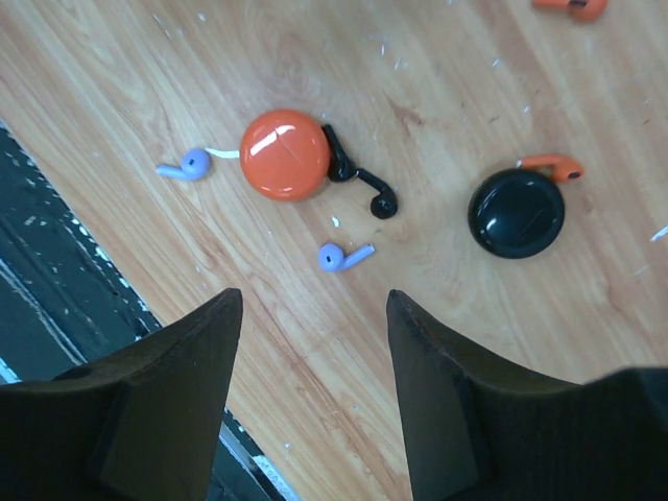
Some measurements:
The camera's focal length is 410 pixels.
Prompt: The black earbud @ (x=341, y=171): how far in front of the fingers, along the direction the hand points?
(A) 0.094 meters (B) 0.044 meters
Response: A

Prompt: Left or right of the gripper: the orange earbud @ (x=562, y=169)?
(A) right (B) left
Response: A

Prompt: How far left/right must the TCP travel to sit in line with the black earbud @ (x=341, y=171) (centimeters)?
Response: Right: 1.2 centimeters

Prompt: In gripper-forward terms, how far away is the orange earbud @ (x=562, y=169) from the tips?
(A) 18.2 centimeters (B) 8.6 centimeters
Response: B

